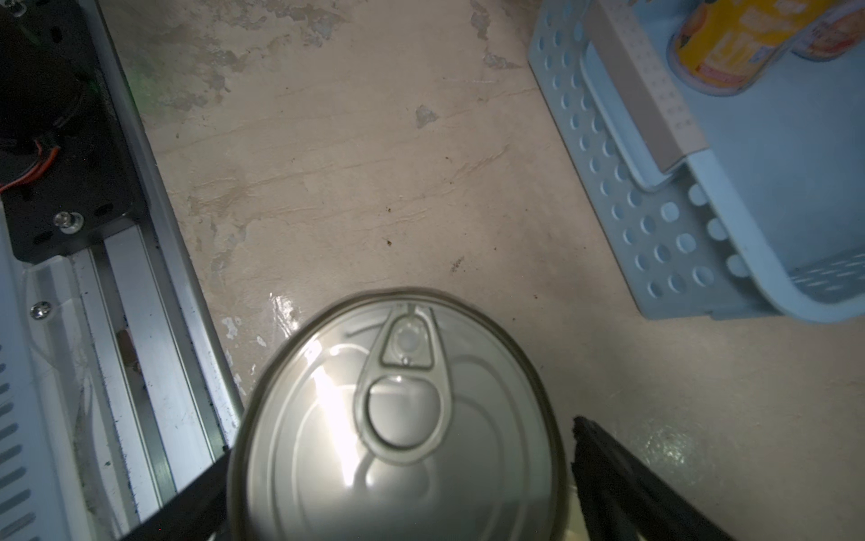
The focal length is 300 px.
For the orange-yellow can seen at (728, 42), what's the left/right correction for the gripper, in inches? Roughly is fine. Right: 7 inches.
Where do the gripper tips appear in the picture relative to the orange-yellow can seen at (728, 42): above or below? Below.
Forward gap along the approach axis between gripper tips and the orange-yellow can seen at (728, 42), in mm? ~171 millimeters.
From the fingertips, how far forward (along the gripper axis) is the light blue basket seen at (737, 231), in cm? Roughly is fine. ~4 centimeters.
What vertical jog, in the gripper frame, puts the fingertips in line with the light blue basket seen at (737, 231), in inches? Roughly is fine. Up: 2 inches.
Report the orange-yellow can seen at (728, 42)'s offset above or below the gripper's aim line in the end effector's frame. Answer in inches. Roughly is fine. Up: 5 inches.
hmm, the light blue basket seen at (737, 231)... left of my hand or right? Right.
